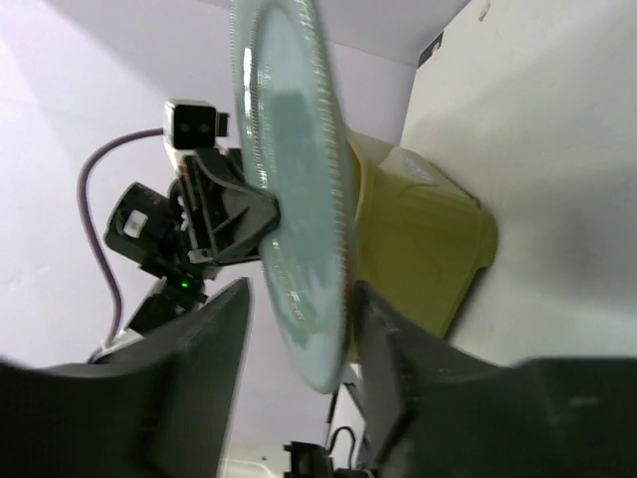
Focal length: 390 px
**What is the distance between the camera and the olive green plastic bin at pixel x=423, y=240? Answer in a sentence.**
The depth is 40.6cm.

